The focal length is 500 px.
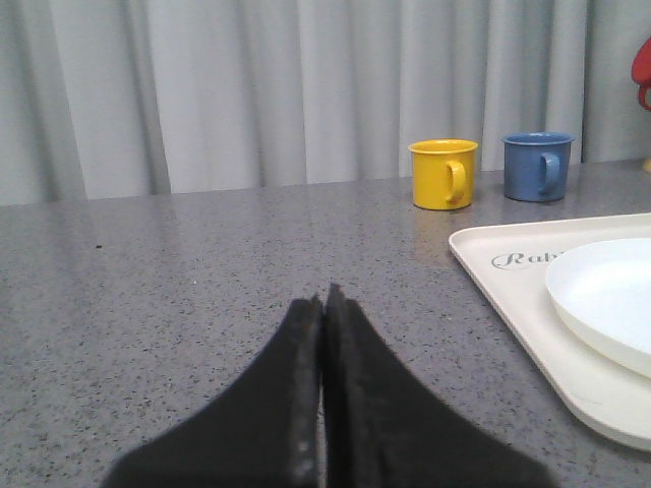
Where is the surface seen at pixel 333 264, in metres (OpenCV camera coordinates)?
(0.006, 0.038, 0.433)

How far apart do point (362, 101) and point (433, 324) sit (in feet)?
1.491

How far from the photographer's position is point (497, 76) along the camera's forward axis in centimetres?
68.8

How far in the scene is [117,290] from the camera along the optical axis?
416 mm

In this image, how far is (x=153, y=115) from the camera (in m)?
0.713

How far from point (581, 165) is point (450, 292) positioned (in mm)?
467

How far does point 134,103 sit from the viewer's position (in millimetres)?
698

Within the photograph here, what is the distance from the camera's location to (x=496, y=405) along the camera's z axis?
24.5cm

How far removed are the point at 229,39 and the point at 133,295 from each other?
0.399m

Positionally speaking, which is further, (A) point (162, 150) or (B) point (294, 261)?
(A) point (162, 150)

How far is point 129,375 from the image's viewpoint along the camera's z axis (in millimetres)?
295

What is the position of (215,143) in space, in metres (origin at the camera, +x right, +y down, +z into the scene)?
(-0.157, -0.110, 0.707)

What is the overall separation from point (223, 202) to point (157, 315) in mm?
319

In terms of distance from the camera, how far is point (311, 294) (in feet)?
1.243

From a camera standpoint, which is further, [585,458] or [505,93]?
[505,93]

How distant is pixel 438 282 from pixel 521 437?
167 millimetres

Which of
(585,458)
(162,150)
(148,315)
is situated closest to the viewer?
(585,458)

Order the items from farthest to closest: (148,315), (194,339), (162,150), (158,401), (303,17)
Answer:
(162,150)
(303,17)
(148,315)
(194,339)
(158,401)

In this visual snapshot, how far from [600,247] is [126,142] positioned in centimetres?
60.2

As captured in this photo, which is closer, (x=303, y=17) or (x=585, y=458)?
(x=585, y=458)

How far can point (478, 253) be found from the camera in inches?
16.88

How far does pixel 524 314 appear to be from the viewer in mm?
324

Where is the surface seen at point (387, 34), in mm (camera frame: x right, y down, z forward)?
(82, -255, 681)
